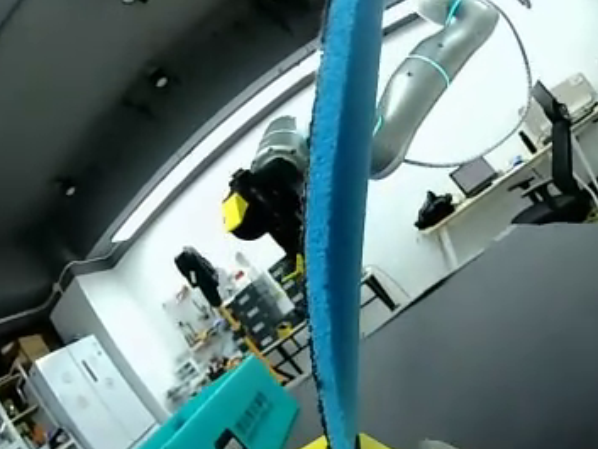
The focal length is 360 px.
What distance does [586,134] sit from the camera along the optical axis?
2.67 meters

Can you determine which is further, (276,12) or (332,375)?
(276,12)

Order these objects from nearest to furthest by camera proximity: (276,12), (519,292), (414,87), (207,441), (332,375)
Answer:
(332,375) < (207,441) < (519,292) < (414,87) < (276,12)

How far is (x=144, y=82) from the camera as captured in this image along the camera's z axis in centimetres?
301.0

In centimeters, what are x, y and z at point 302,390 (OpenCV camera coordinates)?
(0.2, 40.6, 81.6)

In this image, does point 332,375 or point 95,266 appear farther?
point 95,266

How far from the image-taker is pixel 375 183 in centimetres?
316.5

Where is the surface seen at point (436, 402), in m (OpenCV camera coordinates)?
(0.161, 0.207, 0.361)

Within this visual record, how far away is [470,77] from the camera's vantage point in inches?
118.23

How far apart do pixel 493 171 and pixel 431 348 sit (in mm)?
2684

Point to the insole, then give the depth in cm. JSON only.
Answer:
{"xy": [343, 209], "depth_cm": 7.0}

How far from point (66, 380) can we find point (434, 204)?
3.43 metres

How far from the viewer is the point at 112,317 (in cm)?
335.4

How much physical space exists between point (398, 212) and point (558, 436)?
3.01 metres

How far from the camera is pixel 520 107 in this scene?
2.86 meters

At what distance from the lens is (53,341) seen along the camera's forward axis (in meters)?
3.27

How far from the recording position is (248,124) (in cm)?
347.7

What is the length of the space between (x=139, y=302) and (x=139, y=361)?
2.559ft
